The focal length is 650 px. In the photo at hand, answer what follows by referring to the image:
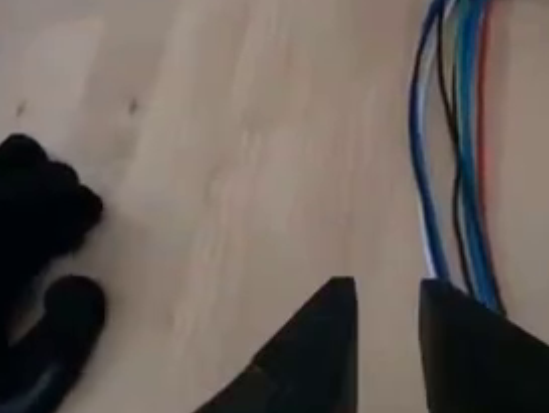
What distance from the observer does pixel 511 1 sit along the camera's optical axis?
11.27 inches

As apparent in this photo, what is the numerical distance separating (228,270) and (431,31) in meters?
0.143

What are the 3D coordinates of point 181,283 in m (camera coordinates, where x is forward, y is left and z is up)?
(0.293, 0.040, -0.034)

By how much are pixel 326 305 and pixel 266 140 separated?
0.216 m

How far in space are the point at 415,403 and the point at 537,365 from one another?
179 millimetres

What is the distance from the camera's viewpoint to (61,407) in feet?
0.955

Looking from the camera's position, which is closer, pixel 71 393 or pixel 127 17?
pixel 71 393

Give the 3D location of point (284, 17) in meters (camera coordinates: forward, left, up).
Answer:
(0.328, -0.006, 0.095)

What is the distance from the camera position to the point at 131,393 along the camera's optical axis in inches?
11.11

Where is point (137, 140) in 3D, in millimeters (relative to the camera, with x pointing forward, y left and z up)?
(330, 67, 33)

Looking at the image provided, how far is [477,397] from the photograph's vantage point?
7.5 centimetres

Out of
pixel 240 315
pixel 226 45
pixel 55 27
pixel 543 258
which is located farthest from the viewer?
pixel 55 27

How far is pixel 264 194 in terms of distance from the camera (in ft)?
0.967

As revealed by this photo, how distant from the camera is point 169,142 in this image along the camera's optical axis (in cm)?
32.3

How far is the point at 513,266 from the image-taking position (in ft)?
0.805

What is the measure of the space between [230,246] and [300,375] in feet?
0.726

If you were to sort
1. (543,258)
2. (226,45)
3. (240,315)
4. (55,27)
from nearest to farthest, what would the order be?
(543,258), (240,315), (226,45), (55,27)

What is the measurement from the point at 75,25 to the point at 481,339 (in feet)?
1.139

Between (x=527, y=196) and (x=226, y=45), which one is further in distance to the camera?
(x=226, y=45)

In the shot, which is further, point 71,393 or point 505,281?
point 71,393

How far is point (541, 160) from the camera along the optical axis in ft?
0.840

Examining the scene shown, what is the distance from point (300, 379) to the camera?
0.070 metres

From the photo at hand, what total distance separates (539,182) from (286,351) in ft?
0.676
